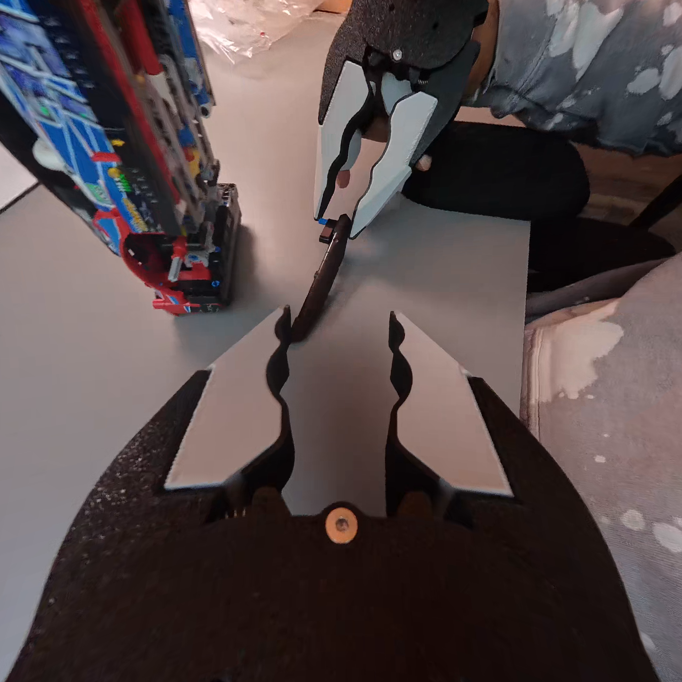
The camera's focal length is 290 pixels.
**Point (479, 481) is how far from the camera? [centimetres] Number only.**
6.3

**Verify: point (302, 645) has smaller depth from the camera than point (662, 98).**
Yes

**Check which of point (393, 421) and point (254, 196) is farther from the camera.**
point (254, 196)

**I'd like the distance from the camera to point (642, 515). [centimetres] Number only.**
12.5

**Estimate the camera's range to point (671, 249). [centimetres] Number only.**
34.6

